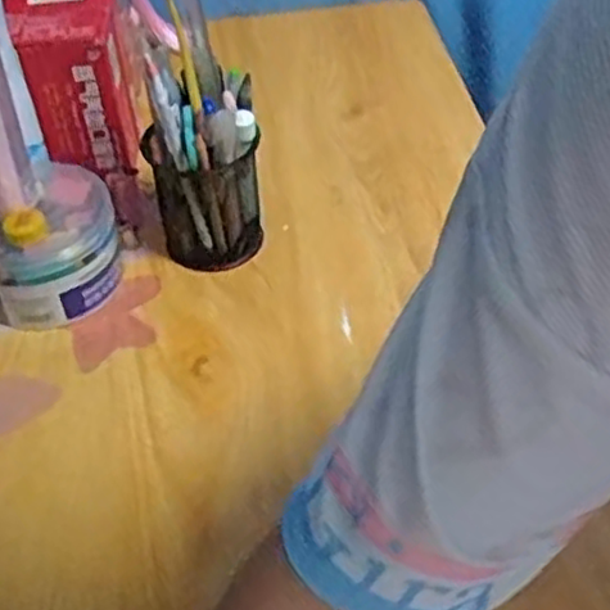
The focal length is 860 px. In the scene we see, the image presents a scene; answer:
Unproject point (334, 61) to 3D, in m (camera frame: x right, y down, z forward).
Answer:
(0.032, -0.265, 0.946)

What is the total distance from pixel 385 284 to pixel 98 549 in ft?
0.998

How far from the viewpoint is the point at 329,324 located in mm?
672

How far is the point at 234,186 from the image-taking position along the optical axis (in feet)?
2.189

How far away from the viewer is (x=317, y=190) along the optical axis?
0.792 m

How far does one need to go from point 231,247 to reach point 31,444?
8.95 inches

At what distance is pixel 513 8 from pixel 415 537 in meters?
0.846

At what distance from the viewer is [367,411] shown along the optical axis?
1.004 ft

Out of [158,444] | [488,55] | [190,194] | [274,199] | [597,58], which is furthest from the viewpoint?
[488,55]

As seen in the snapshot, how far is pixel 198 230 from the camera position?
0.707 metres

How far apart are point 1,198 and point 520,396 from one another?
20.52 inches

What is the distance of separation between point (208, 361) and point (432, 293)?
396 millimetres

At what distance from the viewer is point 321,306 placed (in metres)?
0.689

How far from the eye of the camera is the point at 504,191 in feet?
0.822

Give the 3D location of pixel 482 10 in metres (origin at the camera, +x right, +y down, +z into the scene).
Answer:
(0.202, -0.336, 0.999)

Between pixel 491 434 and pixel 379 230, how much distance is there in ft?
1.623

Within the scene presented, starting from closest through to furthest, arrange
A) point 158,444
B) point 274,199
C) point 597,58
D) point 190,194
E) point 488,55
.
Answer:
1. point 597,58
2. point 158,444
3. point 190,194
4. point 274,199
5. point 488,55

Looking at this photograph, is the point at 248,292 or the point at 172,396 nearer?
the point at 172,396

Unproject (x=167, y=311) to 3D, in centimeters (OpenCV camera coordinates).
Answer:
(-11.1, 0.5, 69.3)

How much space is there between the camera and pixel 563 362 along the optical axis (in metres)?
0.251

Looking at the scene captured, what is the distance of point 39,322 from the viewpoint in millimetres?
685

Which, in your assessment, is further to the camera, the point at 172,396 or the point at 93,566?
the point at 172,396
